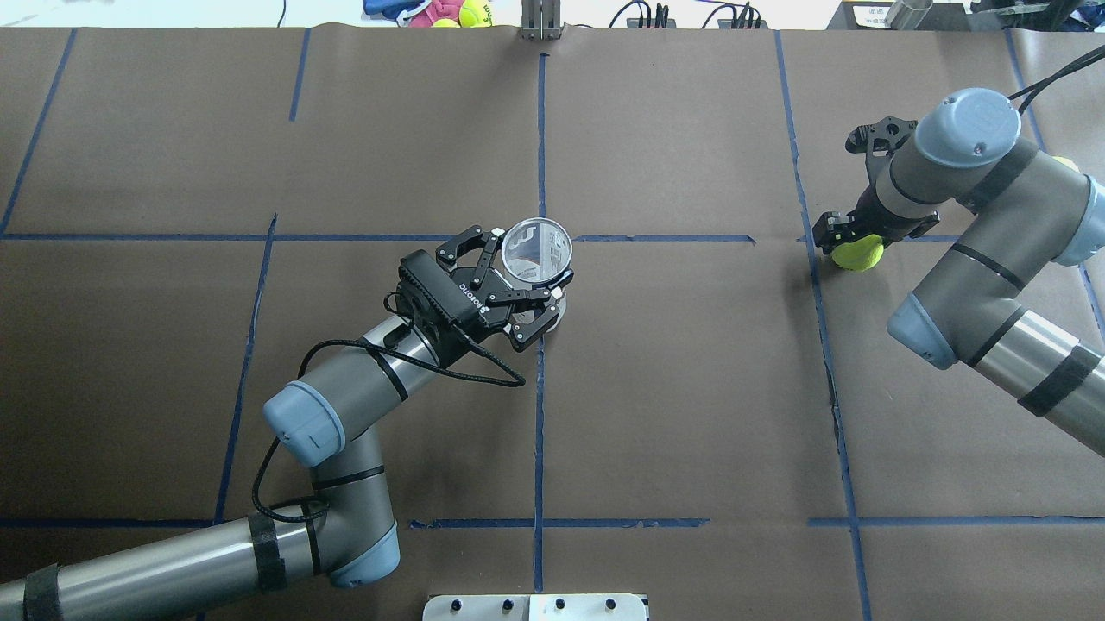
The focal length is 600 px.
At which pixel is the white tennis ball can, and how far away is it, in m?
(536, 250), 0.747 m
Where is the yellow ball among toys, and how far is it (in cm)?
(473, 14), 111.3 cm
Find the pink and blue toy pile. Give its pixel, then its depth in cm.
(407, 14), 116.3 cm
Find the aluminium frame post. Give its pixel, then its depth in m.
(539, 18), 0.990 m
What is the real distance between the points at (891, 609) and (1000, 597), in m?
0.136
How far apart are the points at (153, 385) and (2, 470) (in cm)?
19.5
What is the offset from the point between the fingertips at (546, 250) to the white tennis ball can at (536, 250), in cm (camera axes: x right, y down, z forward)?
-1.3, -0.7, 6.9
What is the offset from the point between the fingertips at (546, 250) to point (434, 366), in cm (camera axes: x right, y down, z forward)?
-10.7, 12.1, -9.2
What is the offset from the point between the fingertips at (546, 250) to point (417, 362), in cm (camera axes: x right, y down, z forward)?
-12.0, 11.7, -10.6
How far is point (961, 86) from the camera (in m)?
0.994
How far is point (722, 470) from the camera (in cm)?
78.4
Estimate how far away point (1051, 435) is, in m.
0.801
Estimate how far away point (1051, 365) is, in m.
0.543
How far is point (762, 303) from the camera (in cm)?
86.3
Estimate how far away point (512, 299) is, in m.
0.626
